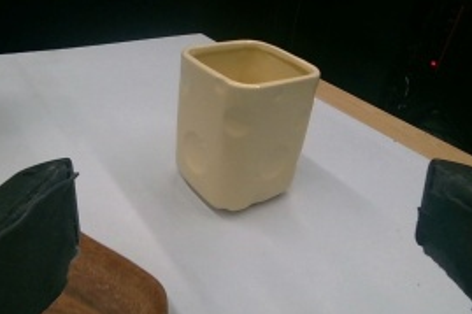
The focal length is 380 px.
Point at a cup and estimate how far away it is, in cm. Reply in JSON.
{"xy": [243, 123], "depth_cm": 24.8}
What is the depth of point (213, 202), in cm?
28.9
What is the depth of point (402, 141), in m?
0.457
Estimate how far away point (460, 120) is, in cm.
159.9
